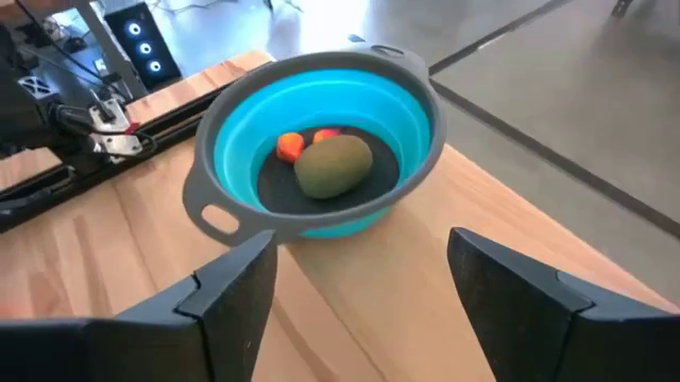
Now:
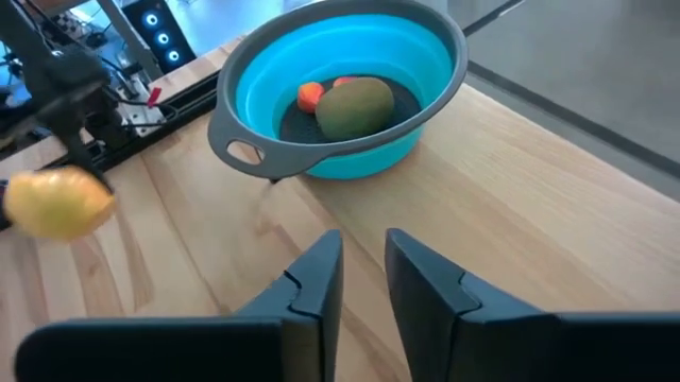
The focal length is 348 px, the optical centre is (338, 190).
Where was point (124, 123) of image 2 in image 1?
[97, 149]
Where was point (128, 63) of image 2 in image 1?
[106, 71]
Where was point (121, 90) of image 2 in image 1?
[96, 112]
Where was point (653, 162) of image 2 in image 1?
[617, 198]
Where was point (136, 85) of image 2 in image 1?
[113, 107]
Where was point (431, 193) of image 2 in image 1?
[407, 257]
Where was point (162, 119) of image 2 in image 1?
[137, 146]
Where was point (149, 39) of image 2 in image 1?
[130, 49]
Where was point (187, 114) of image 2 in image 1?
[164, 142]
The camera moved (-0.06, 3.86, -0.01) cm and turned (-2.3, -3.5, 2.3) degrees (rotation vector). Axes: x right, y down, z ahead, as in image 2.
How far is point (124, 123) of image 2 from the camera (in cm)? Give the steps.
In image 1: (97, 149)
Lens distortion: small
Corrected for the turn = (97, 149) rotated by (2.3, 3.5, -2.3) degrees = (124, 146)
Shift in y = 146 - 123 = 23 px
Pixels from centre = 146 - 190 = -44 px
Depth = (focal length · move down - pixels from centre · move ahead) / shift = (348 · 3.86 - (-44) · (-0.01)) / 23 = (1343.28 - 0.44) / 23 = 1342.84 / 23 = 58.4 cm
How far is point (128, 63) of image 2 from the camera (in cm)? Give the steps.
In image 1: (106, 71)
Lens distortion: small
Corrected for the turn = (106, 71) rotated by (2.3, 3.5, -2.3) degrees = (128, 69)
Shift in y = 69 - 63 = 6 px, too small to triangulate
Depth by eye ≈ 199.8 cm
